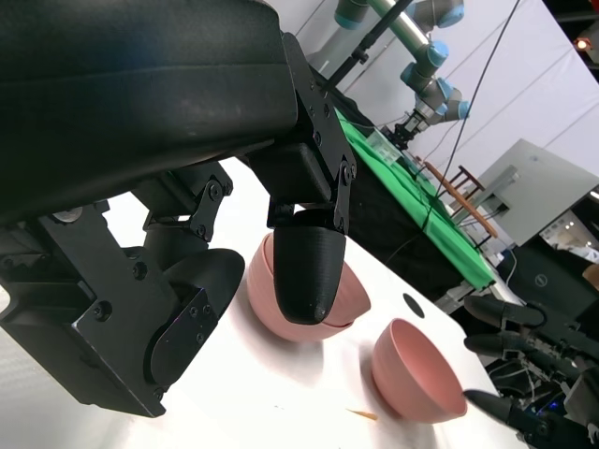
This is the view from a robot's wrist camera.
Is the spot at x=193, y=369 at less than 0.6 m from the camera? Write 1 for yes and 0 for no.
1
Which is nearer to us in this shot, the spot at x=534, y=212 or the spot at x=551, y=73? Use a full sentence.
Between the spot at x=551, y=73 and the spot at x=534, y=212, the nearer to the camera turns out to be the spot at x=534, y=212.
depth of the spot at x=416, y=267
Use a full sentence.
The distance between the lens and the spot at x=416, y=267 is 1.14 m.
